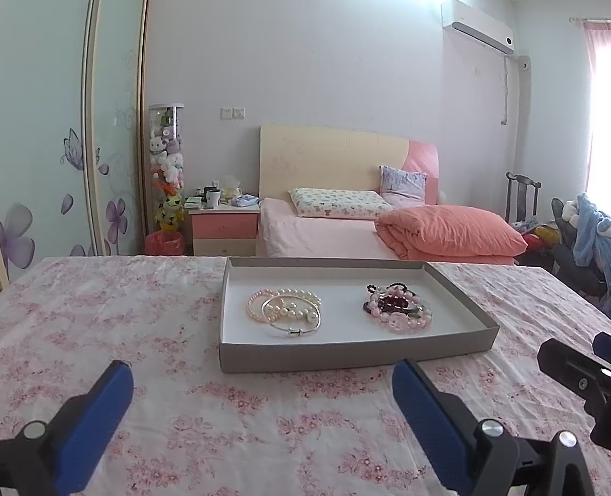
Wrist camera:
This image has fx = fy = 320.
Camera-to-shallow grey tray at 347,355 range?
A: 0.28 meters
B: 0.11 meters
C: 0.18 meters
A
Camera-to-pink floral cloth at 245,455 range?
A: 0.19 meters
B: 0.09 meters
A
Camera-to-spot at pixel 327,182 range?
A: 2.34 meters
B: 4.31 meters
A
Camera-to-spot at pixel 230,237 range?
A: 2.05 meters
B: 3.86 meters
A
Camera-to-spot at pixel 204,185 range?
A: 2.24 meters
B: 3.63 meters
A
Camera-to-spot at pixel 446,225 range?
A: 2.80 meters
B: 5.87 meters
C: 12.29 meters
D: 1.34 meters
D
